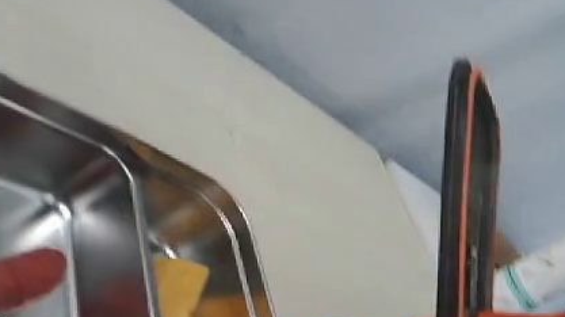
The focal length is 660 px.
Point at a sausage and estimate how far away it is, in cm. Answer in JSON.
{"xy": [6, 283], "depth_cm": 33.1}
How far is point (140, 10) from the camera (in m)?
0.672
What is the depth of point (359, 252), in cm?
81.8
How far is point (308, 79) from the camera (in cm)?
97.3
